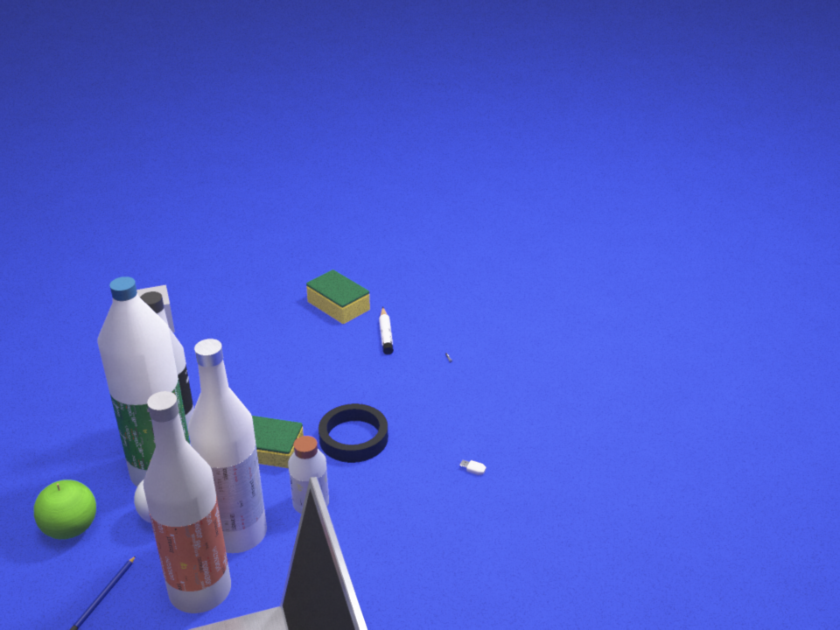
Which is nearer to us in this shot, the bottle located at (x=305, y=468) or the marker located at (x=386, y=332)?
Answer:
The bottle
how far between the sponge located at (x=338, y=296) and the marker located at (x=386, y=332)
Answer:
Around 11 centimetres
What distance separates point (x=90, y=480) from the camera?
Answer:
Around 136 centimetres
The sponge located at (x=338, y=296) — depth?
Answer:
Around 165 centimetres
